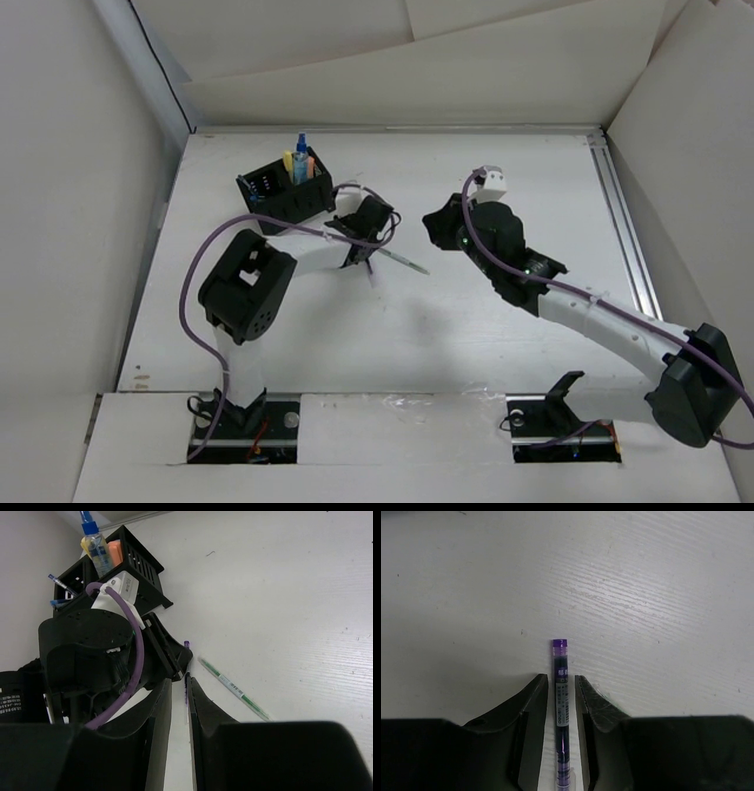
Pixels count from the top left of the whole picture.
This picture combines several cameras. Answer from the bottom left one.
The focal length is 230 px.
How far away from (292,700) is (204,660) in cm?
14.8

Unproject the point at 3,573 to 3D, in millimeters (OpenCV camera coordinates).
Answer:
(-498, -214, 617)

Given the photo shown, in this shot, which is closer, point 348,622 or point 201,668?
point 348,622

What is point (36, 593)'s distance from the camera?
691 mm

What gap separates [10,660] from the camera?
0.633m

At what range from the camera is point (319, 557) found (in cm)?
34.7

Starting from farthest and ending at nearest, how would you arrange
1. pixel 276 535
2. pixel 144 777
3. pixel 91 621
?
pixel 276 535
pixel 91 621
pixel 144 777

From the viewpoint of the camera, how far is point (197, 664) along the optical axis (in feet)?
1.286

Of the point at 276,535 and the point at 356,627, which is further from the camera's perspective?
the point at 276,535

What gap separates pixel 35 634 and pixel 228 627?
1.992 ft

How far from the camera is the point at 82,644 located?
0.166 m

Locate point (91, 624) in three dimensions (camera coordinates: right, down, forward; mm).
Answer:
(-77, -23, 184)

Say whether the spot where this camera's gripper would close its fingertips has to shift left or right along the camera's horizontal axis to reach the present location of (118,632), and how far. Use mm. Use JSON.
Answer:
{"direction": "left", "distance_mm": 52}

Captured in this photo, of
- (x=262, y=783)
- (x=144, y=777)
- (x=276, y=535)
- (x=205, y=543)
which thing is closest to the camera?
(x=262, y=783)

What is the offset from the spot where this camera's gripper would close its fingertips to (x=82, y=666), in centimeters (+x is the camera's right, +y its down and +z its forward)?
(-7.9, -0.8, 3.3)

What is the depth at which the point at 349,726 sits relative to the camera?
267mm

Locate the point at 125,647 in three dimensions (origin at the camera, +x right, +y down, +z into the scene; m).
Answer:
(-0.050, -0.004, 0.186)

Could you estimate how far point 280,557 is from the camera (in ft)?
1.244

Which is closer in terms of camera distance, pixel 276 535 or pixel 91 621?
pixel 91 621

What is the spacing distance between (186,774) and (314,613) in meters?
0.300

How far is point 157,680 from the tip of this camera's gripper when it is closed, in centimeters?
15.8

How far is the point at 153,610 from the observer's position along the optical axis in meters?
0.484

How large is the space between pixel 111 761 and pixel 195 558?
1.570 feet

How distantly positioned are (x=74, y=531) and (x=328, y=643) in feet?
2.823

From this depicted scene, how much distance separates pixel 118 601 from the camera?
0.727 ft

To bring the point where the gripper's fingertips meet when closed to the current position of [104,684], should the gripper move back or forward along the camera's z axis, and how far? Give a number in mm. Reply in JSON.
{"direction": "forward", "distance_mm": 48}

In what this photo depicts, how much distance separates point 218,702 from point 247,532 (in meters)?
0.316
